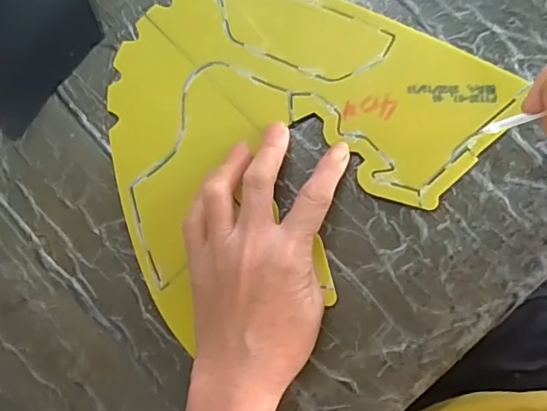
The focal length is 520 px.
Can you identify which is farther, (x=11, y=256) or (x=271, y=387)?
(x=11, y=256)

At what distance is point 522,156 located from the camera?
1.029ft

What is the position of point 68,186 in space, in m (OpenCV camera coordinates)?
(-0.138, -0.013, 0.348)

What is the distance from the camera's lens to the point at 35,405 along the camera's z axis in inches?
13.32

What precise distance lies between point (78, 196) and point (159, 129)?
0.071 m

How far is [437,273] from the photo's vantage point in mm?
314

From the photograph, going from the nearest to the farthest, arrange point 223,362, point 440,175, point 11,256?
point 223,362 < point 440,175 < point 11,256

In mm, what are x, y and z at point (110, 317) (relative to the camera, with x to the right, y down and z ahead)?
(-106, 73, 338)

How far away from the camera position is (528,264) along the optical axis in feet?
1.007

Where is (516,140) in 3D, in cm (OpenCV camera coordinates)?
(14.4, -3.8, 31.6)

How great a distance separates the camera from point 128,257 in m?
0.339

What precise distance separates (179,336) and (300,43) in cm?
20.0

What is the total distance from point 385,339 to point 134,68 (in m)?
0.235

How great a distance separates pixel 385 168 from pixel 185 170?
0.126 m

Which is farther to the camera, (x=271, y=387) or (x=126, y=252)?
(x=126, y=252)

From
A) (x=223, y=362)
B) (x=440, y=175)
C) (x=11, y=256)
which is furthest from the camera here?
(x=11, y=256)

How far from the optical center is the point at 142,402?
33.2cm

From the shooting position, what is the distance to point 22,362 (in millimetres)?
342

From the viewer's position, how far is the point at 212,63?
337 mm

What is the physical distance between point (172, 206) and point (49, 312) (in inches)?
4.32

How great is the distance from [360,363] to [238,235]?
0.109 meters

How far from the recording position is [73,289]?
0.342 m
